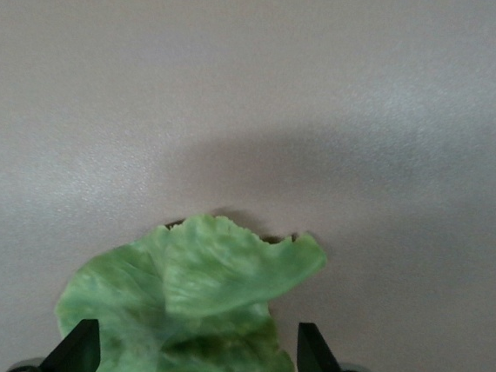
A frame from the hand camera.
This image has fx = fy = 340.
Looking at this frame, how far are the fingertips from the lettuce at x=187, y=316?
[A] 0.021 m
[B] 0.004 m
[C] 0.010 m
A
